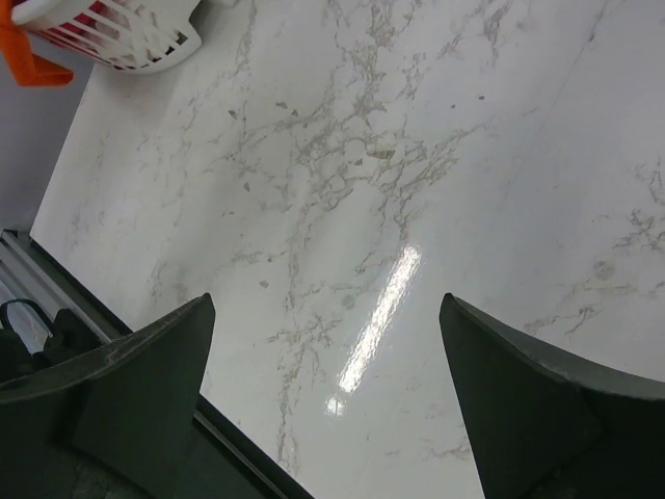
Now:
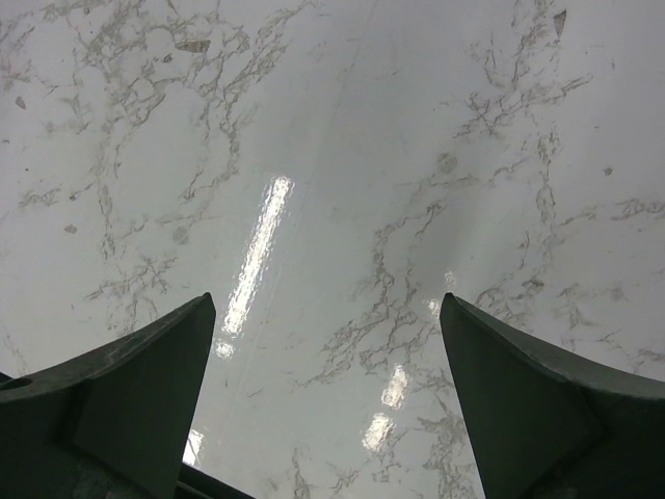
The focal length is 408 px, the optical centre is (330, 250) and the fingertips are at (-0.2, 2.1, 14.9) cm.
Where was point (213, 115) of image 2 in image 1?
[389, 208]
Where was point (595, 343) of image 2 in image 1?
out of view
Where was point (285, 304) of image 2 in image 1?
[430, 375]
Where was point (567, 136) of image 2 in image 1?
out of view
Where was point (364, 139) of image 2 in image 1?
[521, 241]
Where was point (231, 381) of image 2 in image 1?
[372, 436]
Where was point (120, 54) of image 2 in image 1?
[323, 157]
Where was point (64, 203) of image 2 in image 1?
[263, 263]
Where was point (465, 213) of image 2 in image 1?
[620, 320]
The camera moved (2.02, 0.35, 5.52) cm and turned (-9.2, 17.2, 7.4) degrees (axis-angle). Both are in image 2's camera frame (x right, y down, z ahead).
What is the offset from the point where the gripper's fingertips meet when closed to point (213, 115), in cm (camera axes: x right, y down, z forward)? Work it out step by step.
In image 1: (389, 208)
Lens distortion: small
Without the rotation = (389, 208) rotated by (9.2, -17.2, -7.4) degrees = (255, 140)
Shift in x = 255 - 213 = 42 px
Pixels from centre = 255 - 330 = -75 px
Depth = (focal length * move right - pixels from centre * move ahead) / shift = (408 * 2.02 - (-75) * 5.52) / 42 = (824.16 - (-414)) / 42 = 1238.16 / 42 = 29.5 cm
Right of the camera = (x - centre x) * depth / focal length = (213 - 330) * 29.5 / 408 = -8.5 cm
Down from the camera = (y - centre y) * depth / focal length = (115 - 250) * 29.5 / 408 = -9.8 cm
From the fingertips = (right, down, depth) - fingertips = (-8.5, -9.8, 29.5) - (-0.2, 2.1, 14.9) = (-8.3, -11.9, 14.6) cm
Between the fingers? no
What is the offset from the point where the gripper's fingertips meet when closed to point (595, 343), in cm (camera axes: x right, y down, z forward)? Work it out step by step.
In image 1: out of view, so can't triangulate
Estimated depth ~ 25.7 cm
Right of the camera ~ 17.0 cm
Down from the camera ~ 5.9 cm
From the fingertips = (right, down, depth) - fingertips = (17.0, 5.9, 25.7) - (-0.2, 2.1, 14.9) = (17.2, 3.8, 10.8) cm
Between the fingers? no
